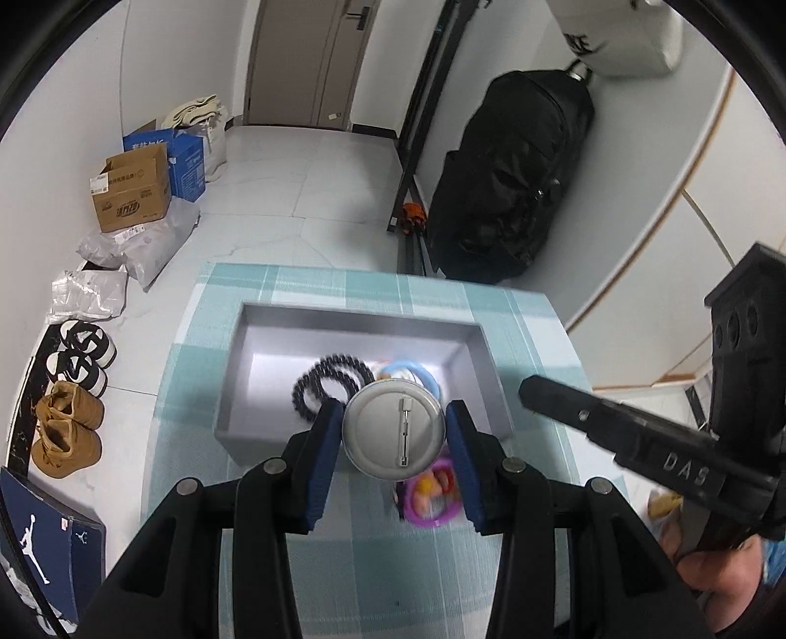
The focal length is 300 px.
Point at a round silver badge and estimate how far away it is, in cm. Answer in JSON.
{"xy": [395, 430], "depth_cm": 11.3}
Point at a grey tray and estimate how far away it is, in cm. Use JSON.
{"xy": [353, 319], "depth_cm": 21.5}
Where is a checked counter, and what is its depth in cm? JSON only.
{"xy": [520, 314], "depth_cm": 35.2}
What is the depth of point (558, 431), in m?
0.26
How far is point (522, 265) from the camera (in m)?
0.48
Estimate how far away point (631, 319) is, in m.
0.46
